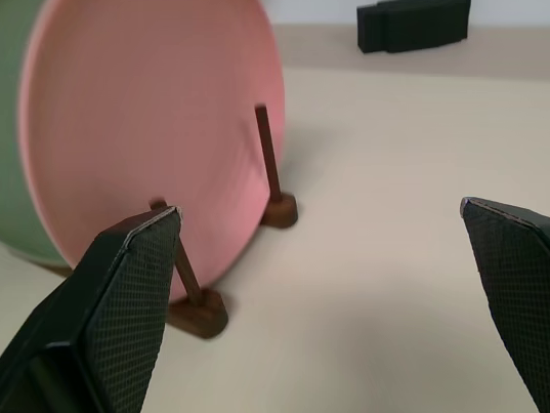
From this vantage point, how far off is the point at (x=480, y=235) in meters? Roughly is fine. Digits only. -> 0.09
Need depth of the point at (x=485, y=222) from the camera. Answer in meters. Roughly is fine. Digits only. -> 0.09
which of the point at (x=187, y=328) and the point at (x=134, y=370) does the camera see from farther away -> point at (x=187, y=328)
